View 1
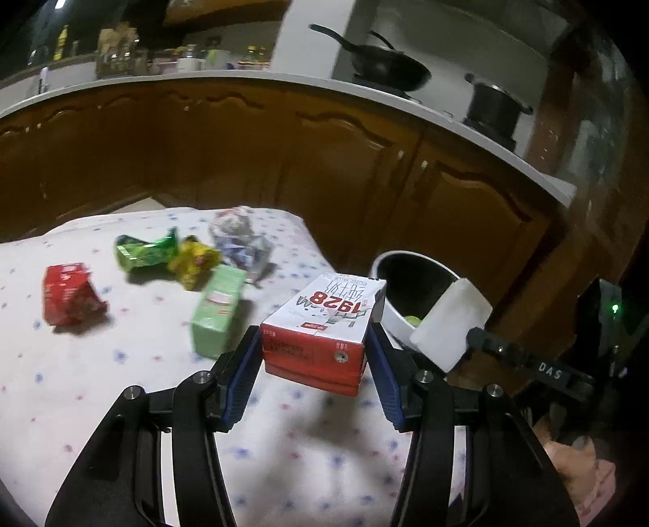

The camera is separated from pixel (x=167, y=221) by 35.6 centimeters.
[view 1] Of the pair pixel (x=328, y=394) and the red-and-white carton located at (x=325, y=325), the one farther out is pixel (x=328, y=394).
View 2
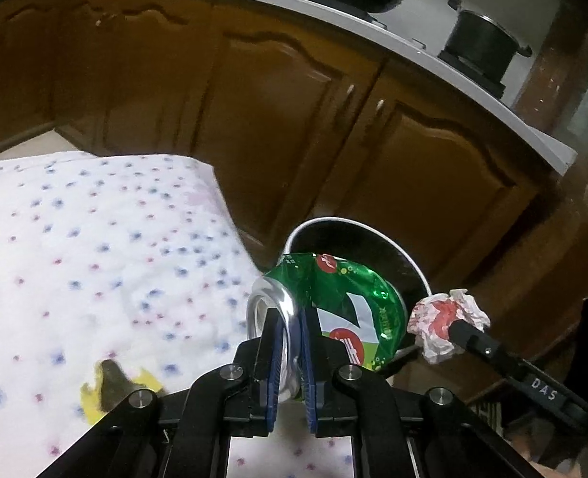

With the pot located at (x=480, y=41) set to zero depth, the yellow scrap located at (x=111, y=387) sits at -41.6 centimeters.
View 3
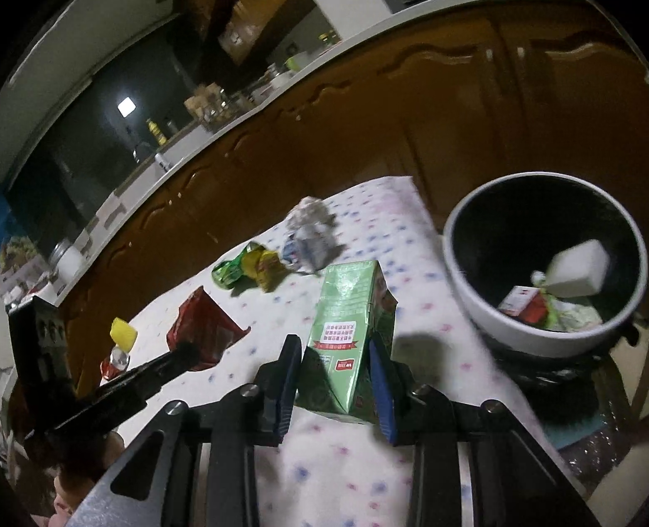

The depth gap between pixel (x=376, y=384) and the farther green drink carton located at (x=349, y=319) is 2.8 centimeters.
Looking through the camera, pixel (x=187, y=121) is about 156.7 centimeters away.
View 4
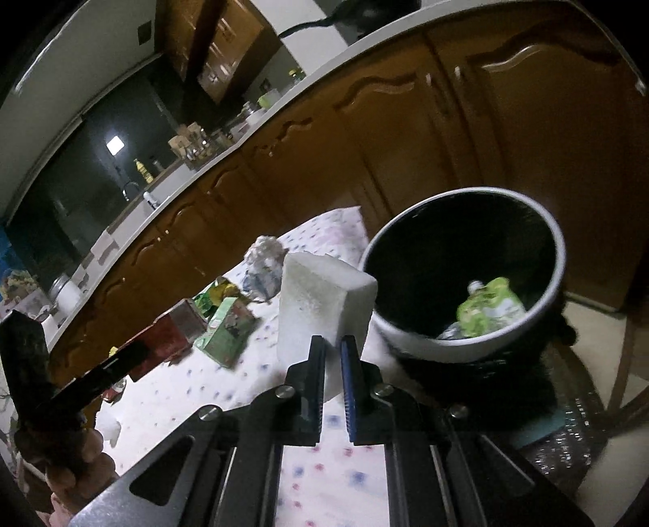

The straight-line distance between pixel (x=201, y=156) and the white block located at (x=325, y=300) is 193.7 centimeters.
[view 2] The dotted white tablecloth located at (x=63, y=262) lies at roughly 21.9 centimeters from the camera.
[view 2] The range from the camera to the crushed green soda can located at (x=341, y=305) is 14.7 centimeters.
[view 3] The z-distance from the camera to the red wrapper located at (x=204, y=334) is 17.0 centimeters.
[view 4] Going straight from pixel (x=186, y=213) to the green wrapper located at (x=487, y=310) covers 153.7 centimeters.
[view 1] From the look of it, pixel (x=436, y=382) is 6.9 centimeters from the camera.
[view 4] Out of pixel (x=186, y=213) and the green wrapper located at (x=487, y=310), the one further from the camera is pixel (x=186, y=213).
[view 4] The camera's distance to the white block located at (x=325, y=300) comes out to 11.4 centimeters.
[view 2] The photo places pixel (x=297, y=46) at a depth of 55.4 centimeters.
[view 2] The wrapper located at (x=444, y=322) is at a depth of 20.0 centimeters.
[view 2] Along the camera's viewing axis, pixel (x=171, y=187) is 35.2 centimeters out.
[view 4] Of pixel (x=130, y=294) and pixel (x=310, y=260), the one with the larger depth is pixel (x=130, y=294).
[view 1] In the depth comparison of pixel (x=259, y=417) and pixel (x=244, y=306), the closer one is pixel (x=259, y=417).
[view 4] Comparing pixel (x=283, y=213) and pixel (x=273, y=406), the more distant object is pixel (x=283, y=213).
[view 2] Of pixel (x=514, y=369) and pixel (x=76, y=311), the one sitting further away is pixel (x=76, y=311).
